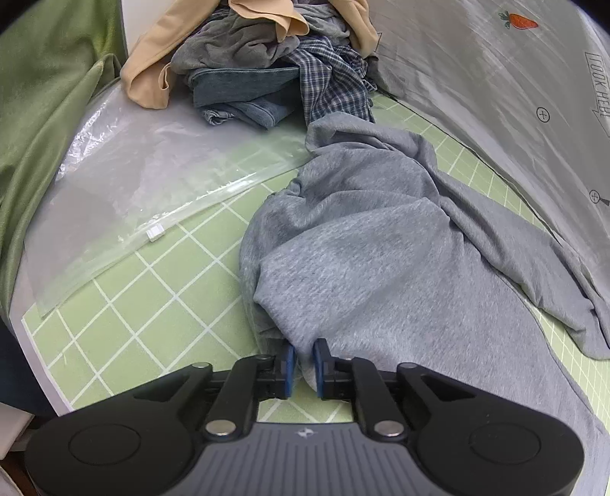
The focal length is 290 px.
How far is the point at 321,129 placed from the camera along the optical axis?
265mm

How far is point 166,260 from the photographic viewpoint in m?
0.225

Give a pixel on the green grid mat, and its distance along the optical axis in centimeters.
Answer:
(144, 305), 20.3 centimeters

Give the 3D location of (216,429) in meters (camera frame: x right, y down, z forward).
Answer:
(-0.020, 0.036, 0.057)

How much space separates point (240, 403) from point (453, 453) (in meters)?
0.054

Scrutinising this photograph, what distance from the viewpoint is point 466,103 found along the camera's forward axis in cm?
41.4

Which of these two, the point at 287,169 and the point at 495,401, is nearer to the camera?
the point at 495,401

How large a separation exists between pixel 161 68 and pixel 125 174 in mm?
203

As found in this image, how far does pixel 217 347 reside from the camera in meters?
0.202

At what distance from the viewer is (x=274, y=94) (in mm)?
316

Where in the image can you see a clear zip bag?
[144, 179]

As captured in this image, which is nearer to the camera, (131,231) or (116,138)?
(131,231)

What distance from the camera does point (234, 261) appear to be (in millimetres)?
238

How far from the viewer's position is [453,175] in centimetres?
38.6

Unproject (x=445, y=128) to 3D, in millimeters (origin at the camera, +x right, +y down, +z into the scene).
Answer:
(279, -290, 460)

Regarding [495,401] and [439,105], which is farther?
[439,105]

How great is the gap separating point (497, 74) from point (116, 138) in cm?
61.6

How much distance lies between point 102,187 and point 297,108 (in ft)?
0.941

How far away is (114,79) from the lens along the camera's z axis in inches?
11.82
